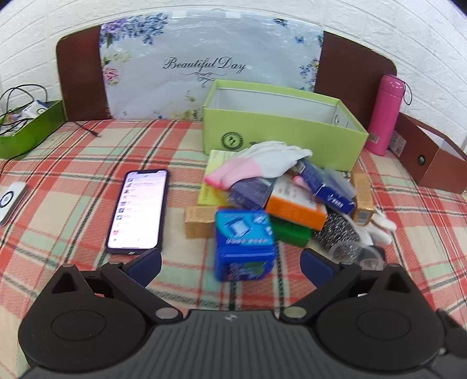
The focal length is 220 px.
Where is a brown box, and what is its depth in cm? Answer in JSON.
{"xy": [198, 221], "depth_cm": 23.5}
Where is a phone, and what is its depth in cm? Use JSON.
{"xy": [137, 226], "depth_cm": 24.8}
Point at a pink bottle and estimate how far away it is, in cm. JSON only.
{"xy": [390, 96], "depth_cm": 34.5}
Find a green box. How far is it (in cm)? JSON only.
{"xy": [244, 113], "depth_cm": 30.4}
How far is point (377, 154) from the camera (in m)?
0.434
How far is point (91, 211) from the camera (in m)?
0.262
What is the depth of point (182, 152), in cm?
36.8
